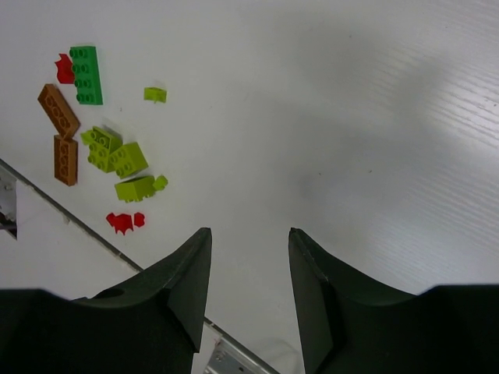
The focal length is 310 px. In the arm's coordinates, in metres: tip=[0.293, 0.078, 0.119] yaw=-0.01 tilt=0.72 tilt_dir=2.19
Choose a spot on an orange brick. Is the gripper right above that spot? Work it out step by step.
Orange brick: pixel (65, 148)
Going straight down, the gripper lands at: (323, 174)
Error right in the picture ≈ -0.339 m
Error up in the picture ≈ 0.003 m
Picture right, in the arm's axes = (cos(yaw), sin(yaw)) = (cos(-0.01), sin(-0.01)) = (1.000, -0.010)
Picture up, in the arm's axes = (-sin(yaw), cos(yaw)) = (0.010, 1.000)
Move = error right × picture right + error up × picture up = -0.339 × (1.000, -0.010) + 0.003 × (0.010, 1.000) = (-0.339, 0.006) m
Target = tip + move = (0.293, 0.078) + (-0.339, 0.006) = (-0.046, 0.084) m
Length of the move = √((-0.339)² + 0.006²) = 0.339 m
Lined up (within 0.02 m)? 0.339 ≥ 0.02, so no
